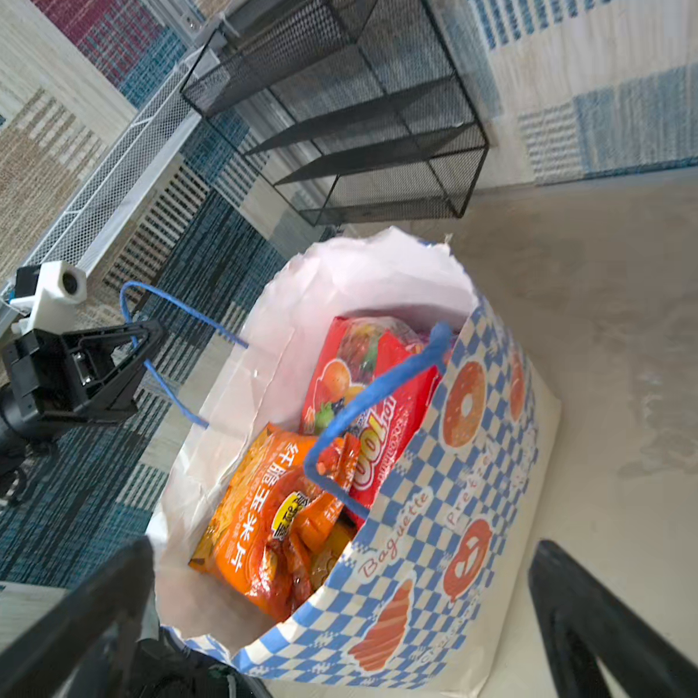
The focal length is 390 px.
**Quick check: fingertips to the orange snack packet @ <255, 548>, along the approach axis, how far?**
11.5 cm

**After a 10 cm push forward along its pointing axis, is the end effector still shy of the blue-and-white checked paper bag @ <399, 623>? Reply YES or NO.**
NO

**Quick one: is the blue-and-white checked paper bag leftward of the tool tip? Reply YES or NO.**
NO

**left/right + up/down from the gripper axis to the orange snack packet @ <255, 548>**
left: 5.4 cm / down: 14.3 cm

